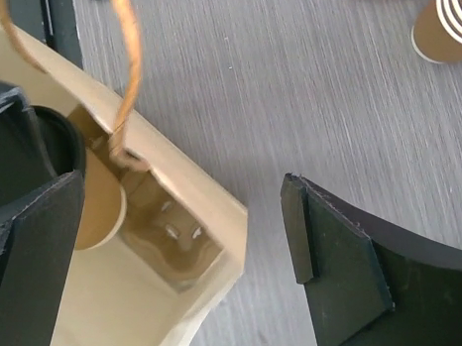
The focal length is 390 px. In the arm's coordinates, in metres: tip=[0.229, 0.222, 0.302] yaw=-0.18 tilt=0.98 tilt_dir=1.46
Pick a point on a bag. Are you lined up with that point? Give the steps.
Bag: pixel (141, 292)
Spot straight below the gripper: (215, 182)
Error right in the picture ≈ -0.081 m
Error up in the picture ≈ -0.123 m
Picture right, in the arm's axes = (cos(yaw), sin(yaw)) = (cos(-0.18), sin(-0.18)) = (0.984, -0.179)
Picture up, in the arm's axes = (-sin(yaw), cos(yaw)) = (0.179, 0.984)
Move = error right × picture right + error up × picture up = -0.081 × (0.984, -0.179) + (-0.123) × (0.179, 0.984) = (-0.102, -0.107) m
Goal = tip + move = (0.229, 0.222) + (-0.102, -0.107) = (0.127, 0.115) m
Length of the move = √((-0.102)² + (-0.107)²) = 0.148 m
Lined up (within 0.02 m)? 0.148 ≥ 0.02, so no
